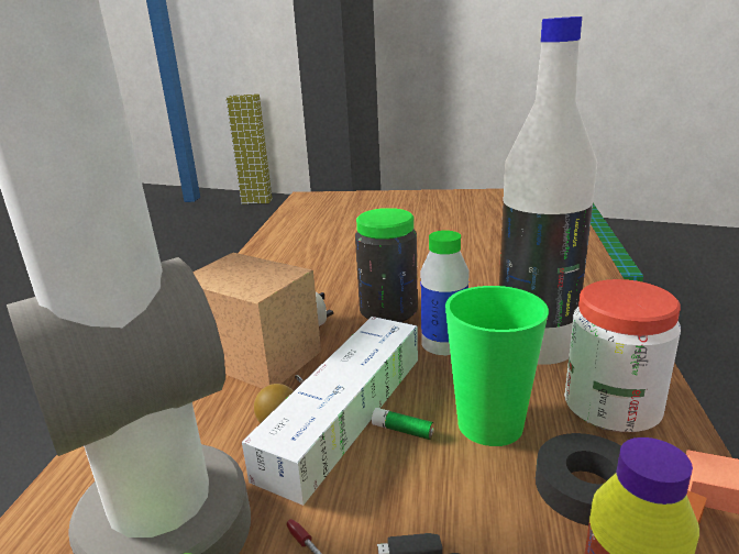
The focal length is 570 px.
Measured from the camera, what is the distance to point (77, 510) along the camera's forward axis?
1.189 feet

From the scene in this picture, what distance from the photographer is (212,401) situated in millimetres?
522

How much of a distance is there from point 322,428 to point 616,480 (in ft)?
0.672

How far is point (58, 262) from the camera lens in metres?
0.270

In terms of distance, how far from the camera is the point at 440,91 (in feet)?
9.037

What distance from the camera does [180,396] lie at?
314mm

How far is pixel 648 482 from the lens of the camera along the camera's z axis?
266mm

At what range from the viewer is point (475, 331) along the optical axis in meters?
0.407

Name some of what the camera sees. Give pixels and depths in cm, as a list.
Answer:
- box [329,410]: 43.9 cm
- plug [301,535]: 37.2 cm
- jar [622,354]: 43.1 cm
- block [726,483]: 38.8 cm

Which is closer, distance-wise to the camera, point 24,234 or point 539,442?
point 24,234

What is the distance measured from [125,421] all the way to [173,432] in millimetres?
33

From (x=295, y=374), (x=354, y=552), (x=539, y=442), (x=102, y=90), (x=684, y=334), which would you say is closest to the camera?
(x=102, y=90)

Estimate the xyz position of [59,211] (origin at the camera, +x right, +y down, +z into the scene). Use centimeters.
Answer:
(-14.6, -3.1, 26.2)

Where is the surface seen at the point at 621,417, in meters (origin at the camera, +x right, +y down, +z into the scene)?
(0.193, 0.108, 0.453)

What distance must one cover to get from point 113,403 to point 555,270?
1.245 feet

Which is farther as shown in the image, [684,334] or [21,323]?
[684,334]

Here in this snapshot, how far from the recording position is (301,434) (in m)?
0.415

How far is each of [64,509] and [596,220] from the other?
1832mm
